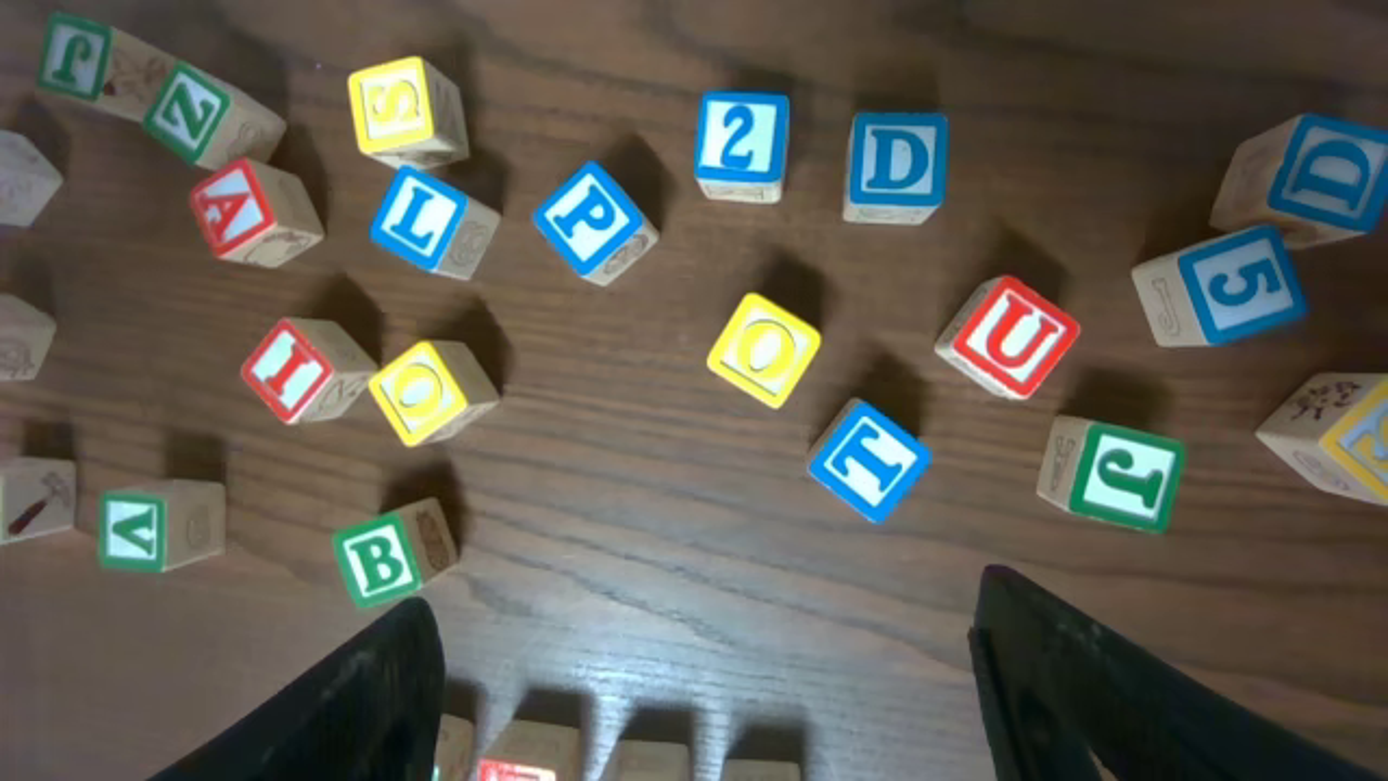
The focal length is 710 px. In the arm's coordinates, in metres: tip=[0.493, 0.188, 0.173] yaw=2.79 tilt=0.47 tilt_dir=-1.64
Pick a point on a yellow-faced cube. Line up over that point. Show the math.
Yellow-faced cube: at (764, 350)
Where the gripper would land: (755, 490)
Gap right in the picture ≈ 0.005 m
Gap up in the picture ≈ 0.051 m
Picture right, in the arm's axes = (cos(yaw), sin(yaw)) = (cos(2.79), sin(2.79)) = (-0.939, 0.344)
Picture up, in the arm's axes = (-sin(yaw), cos(yaw)) = (-0.344, -0.939)
Move = gap right × picture right + gap up × picture up = 0.005 × (-0.939, 0.344) + 0.051 × (-0.344, -0.939) = (-0.022, -0.046) m
New position = tip + move = (0.493, 0.188) + (-0.022, -0.046) = (0.471, 0.142) m
Distance to move = √((-0.022)² + (-0.046)²) = 0.051 m
Lined up before moving (within 0.02 m)? 0.051 ≥ 0.02, so no
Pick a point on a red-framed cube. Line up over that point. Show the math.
Red-framed cube: at (311, 367)
Where the gripper would land: (755, 490)
Gap right in the picture ≈ -0.164 m
Gap up in the picture ≈ 0.045 m
Picture right, in the arm's axes = (cos(yaw), sin(yaw)) = (cos(2.79), sin(2.79)) = (-0.939, 0.344)
Picture up, in the arm's axes = (-sin(yaw), cos(yaw)) = (-0.344, -0.939)
Move = gap right × picture right + gap up × picture up = -0.164 × (-0.939, 0.344) + 0.045 × (-0.344, -0.939) = (0.139, -0.099) m
New position = tip + move = (0.493, 0.188) + (0.139, -0.099) = (0.632, 0.089) m
Distance to move = √(0.139² + (-0.099)²) = 0.171 m
Lined up before moving (within 0.02 m)? 0.171 ≥ 0.02, so no
